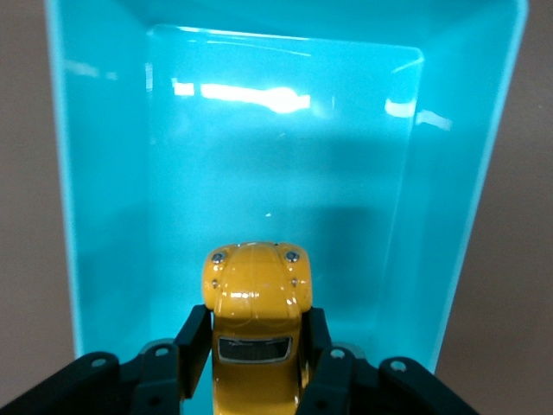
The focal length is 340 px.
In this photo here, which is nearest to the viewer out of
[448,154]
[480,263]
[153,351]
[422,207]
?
[153,351]

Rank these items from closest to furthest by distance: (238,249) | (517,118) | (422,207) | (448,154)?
(238,249) < (448,154) < (422,207) < (517,118)

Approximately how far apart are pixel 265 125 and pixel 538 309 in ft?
1.02

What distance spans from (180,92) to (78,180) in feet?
0.38

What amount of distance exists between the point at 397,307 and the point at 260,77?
0.728 ft

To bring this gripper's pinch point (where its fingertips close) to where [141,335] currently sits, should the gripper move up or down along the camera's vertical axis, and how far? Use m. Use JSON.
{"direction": "down", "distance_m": 0.054}

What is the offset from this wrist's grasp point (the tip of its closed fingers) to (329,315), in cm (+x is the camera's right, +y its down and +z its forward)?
(5.9, 3.8, 15.7)

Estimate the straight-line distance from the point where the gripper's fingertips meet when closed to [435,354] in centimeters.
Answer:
13.7

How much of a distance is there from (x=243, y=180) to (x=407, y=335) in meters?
0.18

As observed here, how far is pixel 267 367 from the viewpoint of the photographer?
0.13 metres

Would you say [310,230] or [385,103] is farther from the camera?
[310,230]

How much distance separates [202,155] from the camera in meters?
0.29

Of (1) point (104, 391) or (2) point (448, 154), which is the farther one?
(2) point (448, 154)

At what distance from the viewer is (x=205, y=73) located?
10.67 inches

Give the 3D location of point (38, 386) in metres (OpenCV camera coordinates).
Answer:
(-0.069, 0.050, 0.096)

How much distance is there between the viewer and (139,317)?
1.005 feet

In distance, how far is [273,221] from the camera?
30.2cm

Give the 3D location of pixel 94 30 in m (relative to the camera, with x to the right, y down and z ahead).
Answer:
(-0.112, -0.110, 0.201)

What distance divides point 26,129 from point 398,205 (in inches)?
12.85

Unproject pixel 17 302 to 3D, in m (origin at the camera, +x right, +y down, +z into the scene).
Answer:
(-0.257, 0.089, 0.326)

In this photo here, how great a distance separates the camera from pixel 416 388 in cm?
9.7

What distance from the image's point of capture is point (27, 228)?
1.006 ft

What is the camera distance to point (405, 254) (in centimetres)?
27.3

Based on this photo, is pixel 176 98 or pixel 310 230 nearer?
pixel 176 98

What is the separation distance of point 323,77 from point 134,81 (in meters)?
0.15

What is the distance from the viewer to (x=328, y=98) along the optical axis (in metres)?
0.27

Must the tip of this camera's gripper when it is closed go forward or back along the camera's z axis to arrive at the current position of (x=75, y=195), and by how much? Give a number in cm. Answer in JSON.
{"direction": "forward", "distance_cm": 3.8}
